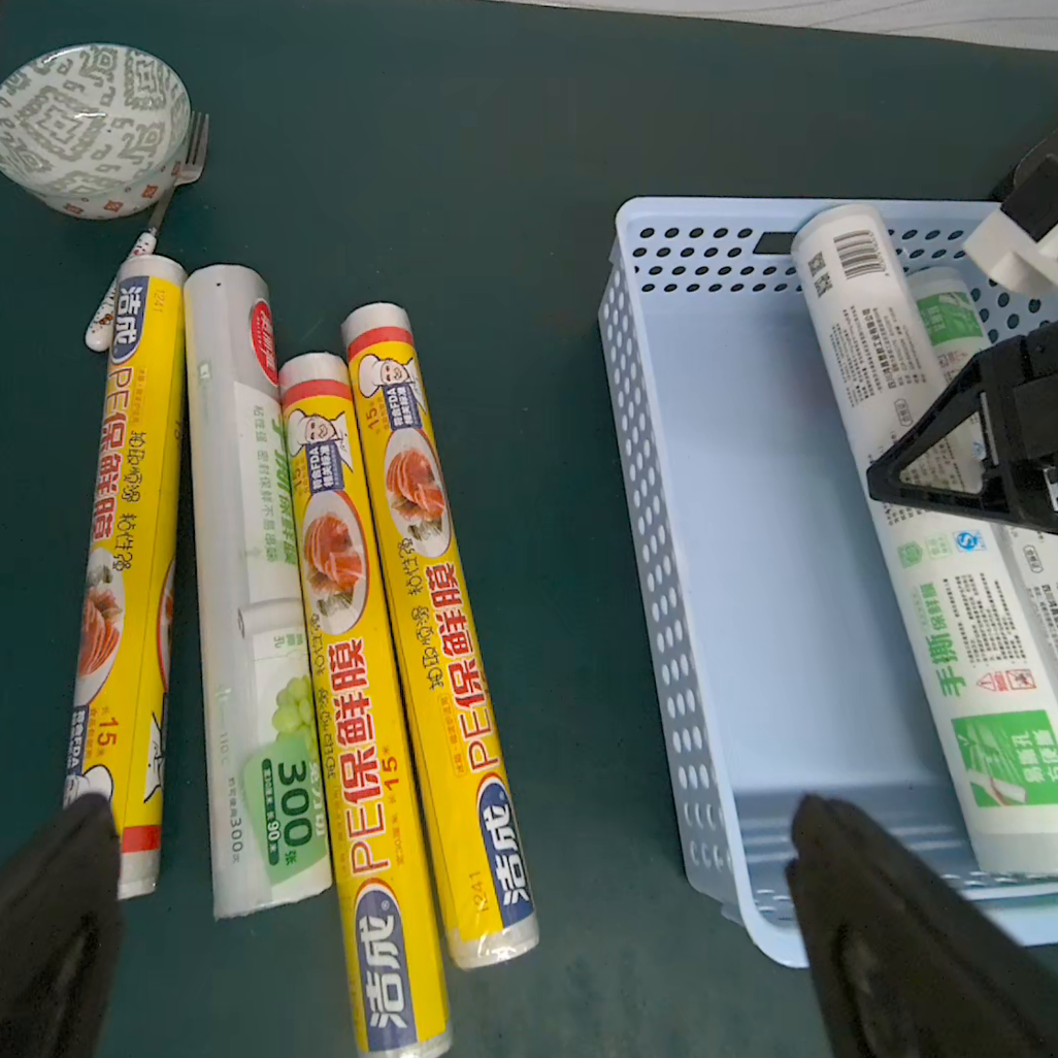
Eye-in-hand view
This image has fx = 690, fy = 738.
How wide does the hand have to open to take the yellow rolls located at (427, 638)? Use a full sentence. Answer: In reality, the yellow rolls located at (427, 638) are 3.7 centimeters wide.
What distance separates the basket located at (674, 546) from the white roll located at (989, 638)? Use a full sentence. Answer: distance from the basket located at (674, 546) to the white roll located at (989, 638) is roughly 14.7 centimeters
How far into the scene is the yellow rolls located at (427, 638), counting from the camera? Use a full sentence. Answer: The yellow rolls located at (427, 638) appear at a camera distance of 32.5 centimeters.
